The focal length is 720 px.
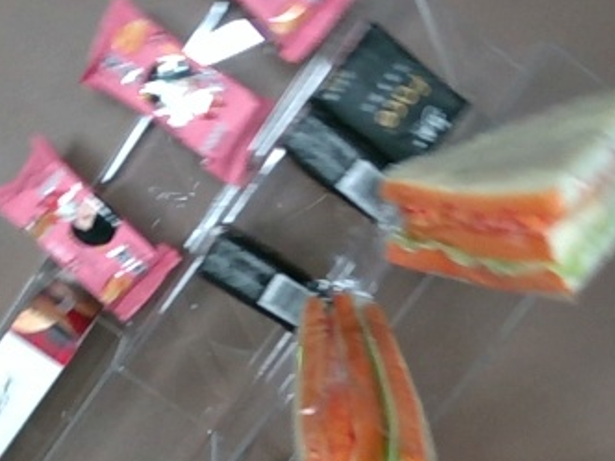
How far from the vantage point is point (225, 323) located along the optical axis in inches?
20.65

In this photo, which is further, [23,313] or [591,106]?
[23,313]

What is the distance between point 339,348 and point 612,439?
1.087 feet

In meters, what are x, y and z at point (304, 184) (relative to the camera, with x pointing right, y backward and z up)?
(-0.003, -0.517, 0.032)

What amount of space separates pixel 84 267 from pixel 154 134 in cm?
11.5

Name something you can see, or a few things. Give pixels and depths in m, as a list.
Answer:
- sandwich (538, 197): 0.288 m
- larger wedge (358, 426): 0.300 m

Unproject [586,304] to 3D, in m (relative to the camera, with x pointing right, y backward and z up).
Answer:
(0.208, -0.556, -0.057)

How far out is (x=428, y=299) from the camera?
543 mm

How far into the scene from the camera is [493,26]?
1.736ft

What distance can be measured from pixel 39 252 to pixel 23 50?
0.14m

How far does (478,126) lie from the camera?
41.3cm

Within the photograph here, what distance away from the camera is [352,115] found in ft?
1.32

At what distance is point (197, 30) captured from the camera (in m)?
0.51

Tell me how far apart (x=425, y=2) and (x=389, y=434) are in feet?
1.10

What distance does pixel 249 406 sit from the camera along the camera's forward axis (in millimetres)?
534

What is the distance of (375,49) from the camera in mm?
400

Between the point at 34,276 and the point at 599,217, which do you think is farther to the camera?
the point at 34,276

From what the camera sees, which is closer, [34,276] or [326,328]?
[326,328]
